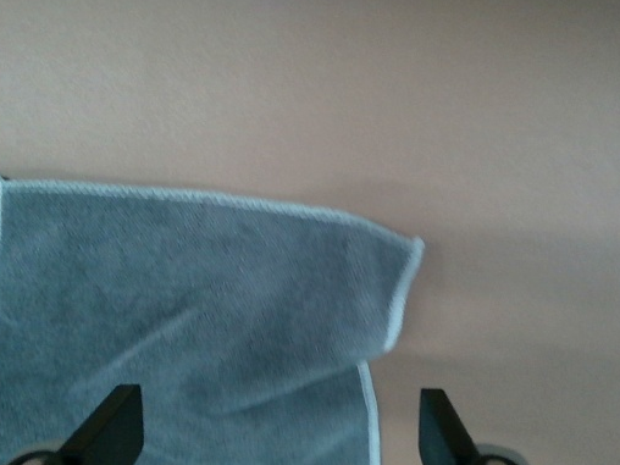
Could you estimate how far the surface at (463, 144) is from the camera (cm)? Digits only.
24.9
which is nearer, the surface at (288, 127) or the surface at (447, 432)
surface at (447, 432)
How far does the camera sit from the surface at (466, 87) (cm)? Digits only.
24.6
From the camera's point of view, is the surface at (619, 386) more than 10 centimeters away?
Yep
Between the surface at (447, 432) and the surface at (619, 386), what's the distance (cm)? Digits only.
19.9
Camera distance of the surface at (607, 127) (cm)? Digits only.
24.5
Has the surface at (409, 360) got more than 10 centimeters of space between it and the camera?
Yep
